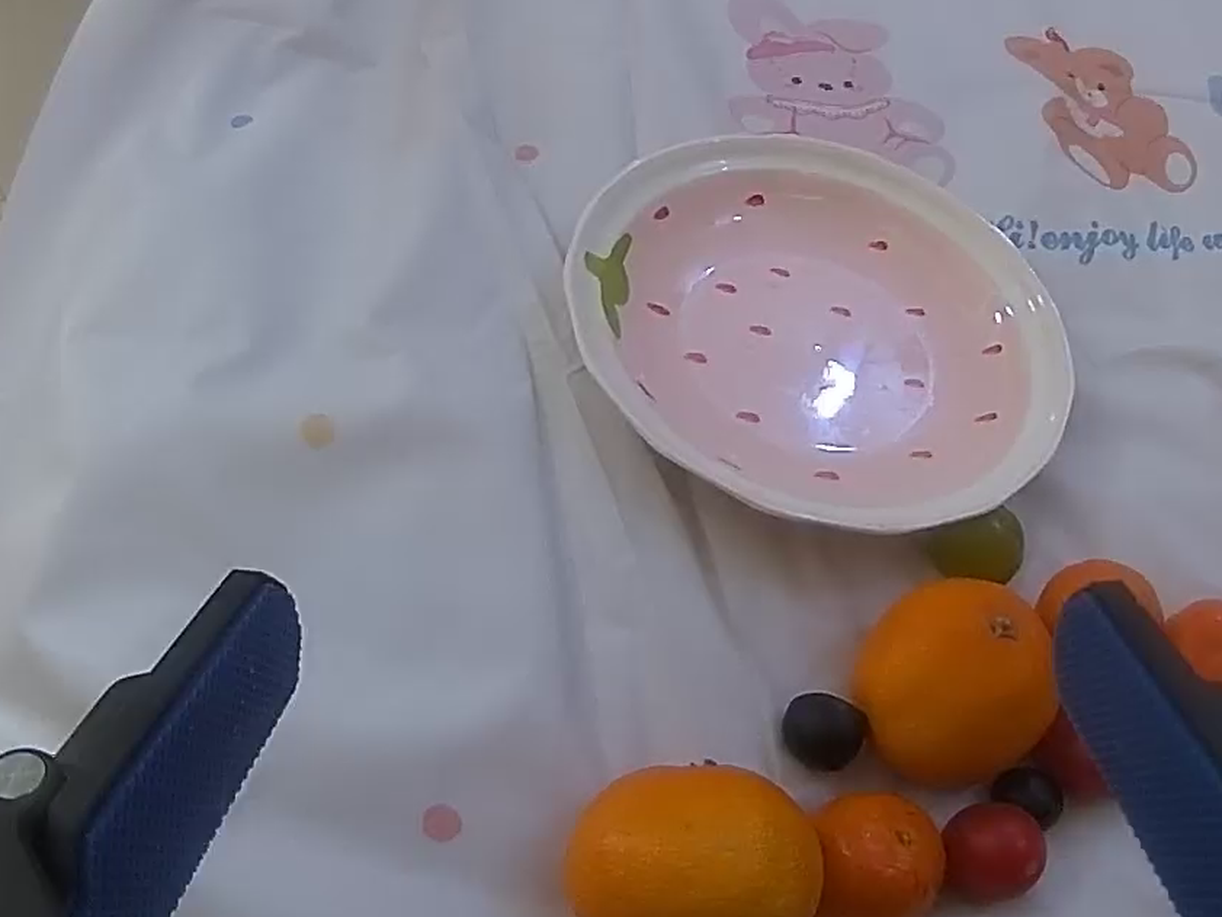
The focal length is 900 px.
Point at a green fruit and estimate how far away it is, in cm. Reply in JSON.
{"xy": [969, 547], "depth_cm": 28.1}
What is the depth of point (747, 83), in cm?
44.6
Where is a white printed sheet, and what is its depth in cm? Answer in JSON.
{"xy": [449, 125], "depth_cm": 37.5}
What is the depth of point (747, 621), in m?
0.27
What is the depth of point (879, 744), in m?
0.23
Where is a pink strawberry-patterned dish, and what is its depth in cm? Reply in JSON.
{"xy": [1016, 308], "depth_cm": 35.4}
